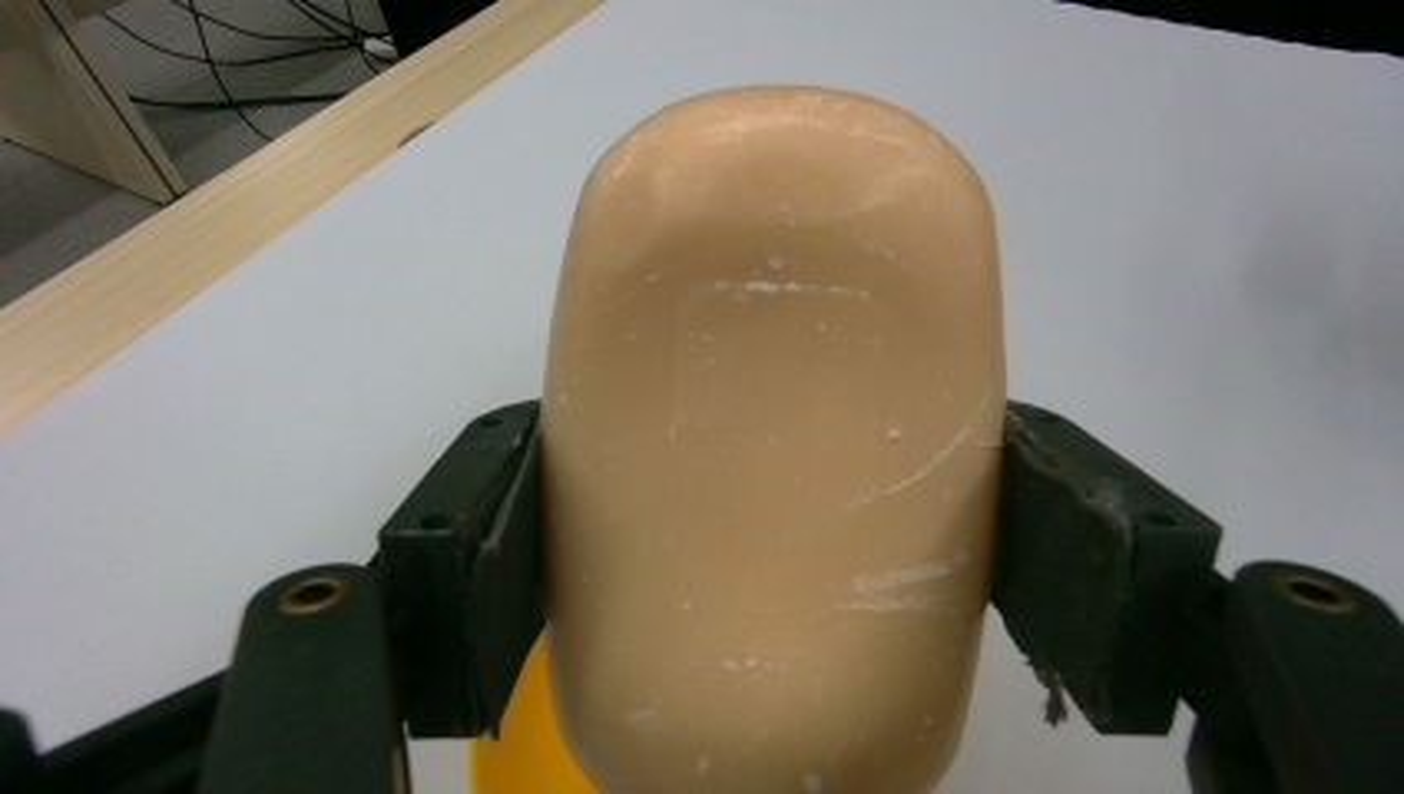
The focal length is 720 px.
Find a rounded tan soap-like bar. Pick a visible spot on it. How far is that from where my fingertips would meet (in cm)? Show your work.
Where the fingertips would meet: at (763, 445), depth ≈ 11.4 cm
Rounded tan soap-like bar: at (773, 401), depth ≈ 7.9 cm
Ahead = object depth − fingertip depth = 7.9 − 11.4 = -3.5 cm
Right of the fingertips ≈ -0.2 cm
Down from the fingertips ≈ -0.7 cm
Total distance = √(ahead² + right² + down²) = √((-3.5)² + (-0.2)² + (-0.7)²) = 3.6 cm
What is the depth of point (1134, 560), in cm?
6.8
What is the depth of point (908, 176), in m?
0.079
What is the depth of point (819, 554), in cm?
7.9
